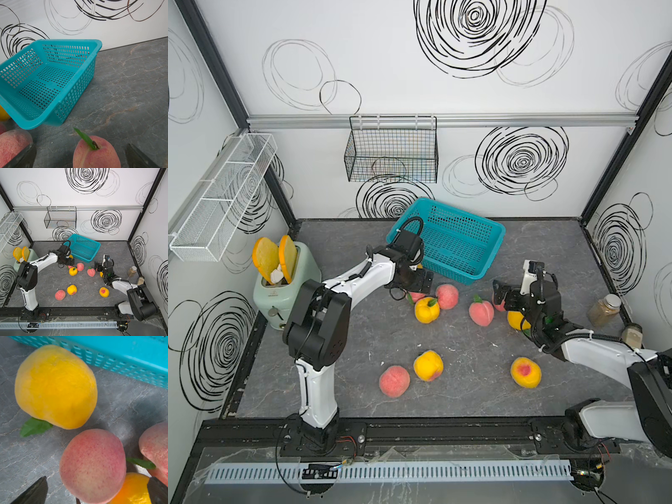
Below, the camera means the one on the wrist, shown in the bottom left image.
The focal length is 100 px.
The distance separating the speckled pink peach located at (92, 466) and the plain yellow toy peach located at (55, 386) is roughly 68 mm.
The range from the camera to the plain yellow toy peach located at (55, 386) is 84 mm.
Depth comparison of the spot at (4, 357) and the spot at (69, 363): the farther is the spot at (4, 357).
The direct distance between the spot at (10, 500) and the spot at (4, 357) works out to 183 mm.
